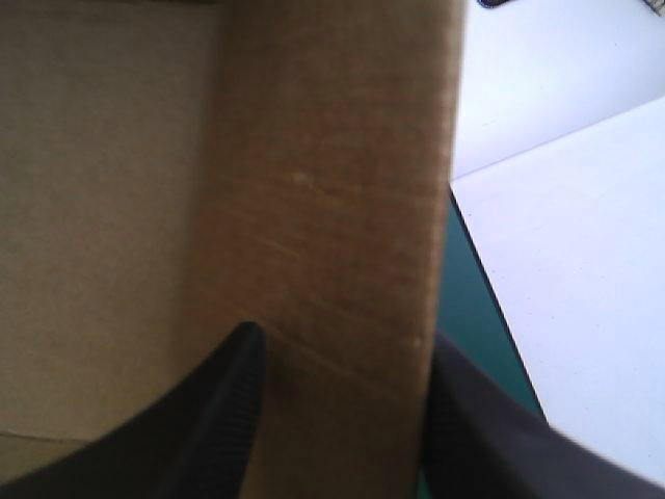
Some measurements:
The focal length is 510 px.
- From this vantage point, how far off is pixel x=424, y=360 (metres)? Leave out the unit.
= 0.105
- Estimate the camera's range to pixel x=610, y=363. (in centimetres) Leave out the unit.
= 32.4
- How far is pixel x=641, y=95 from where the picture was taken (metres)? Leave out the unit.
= 0.336
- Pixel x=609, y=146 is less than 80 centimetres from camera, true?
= yep
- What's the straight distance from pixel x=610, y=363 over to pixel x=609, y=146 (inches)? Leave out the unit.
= 5.4
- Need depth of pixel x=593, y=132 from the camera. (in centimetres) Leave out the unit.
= 32.9
